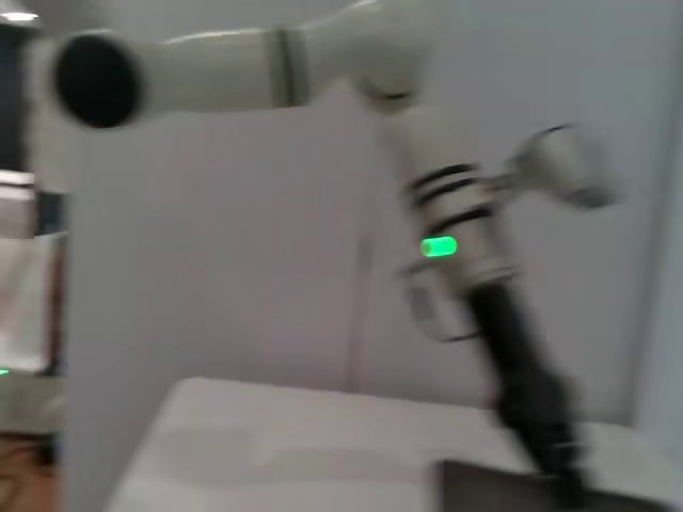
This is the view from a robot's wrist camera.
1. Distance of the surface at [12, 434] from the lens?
200.3 cm
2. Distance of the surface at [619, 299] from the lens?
82.0 cm
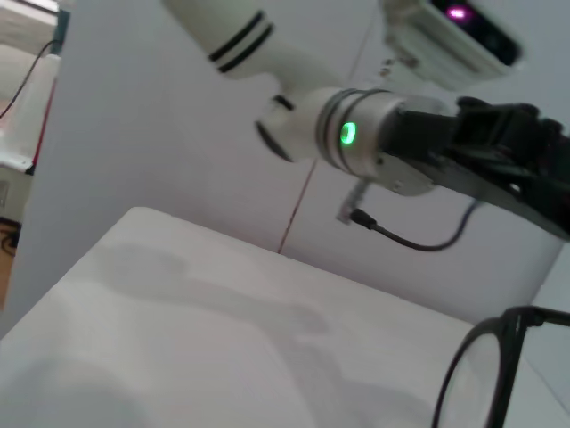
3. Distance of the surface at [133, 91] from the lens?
71.4 cm
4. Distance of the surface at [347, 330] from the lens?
64.6 cm
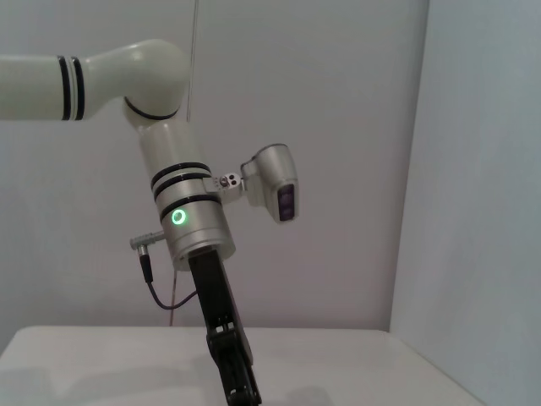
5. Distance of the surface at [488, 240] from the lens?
64.7 cm
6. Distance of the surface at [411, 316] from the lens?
80.4 cm
